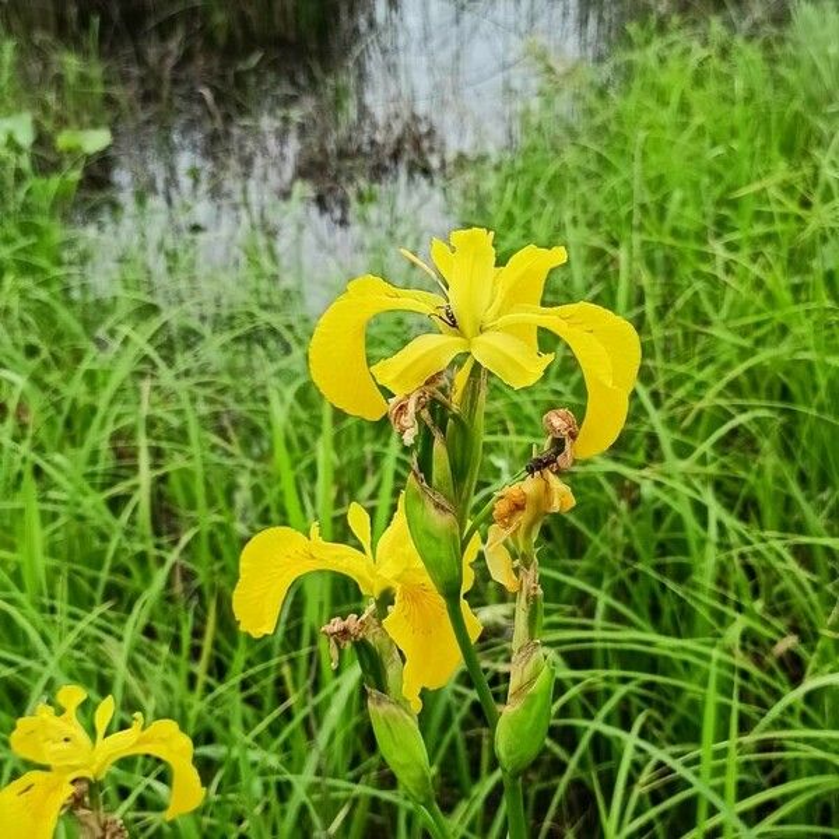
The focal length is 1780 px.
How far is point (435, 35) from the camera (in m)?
2.779
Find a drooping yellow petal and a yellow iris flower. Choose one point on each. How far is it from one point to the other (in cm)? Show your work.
Drooping yellow petal: pixel (421, 608), depth: about 52.3 cm
Yellow iris flower: pixel (477, 332), depth: about 49.5 cm
Gap in the image plane: about 8.2 cm
Depth gap = 52.3 - 49.5 = 2.8 cm
Straight-line distance = sqrt(gap in the image plane^2 + depth gap^2) = sqrt(8.2^2 + 2.8^2) = 8.7 cm
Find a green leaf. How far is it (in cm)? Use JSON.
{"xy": [83, 140], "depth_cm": 196.0}
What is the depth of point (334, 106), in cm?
243.7
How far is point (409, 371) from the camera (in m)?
0.475
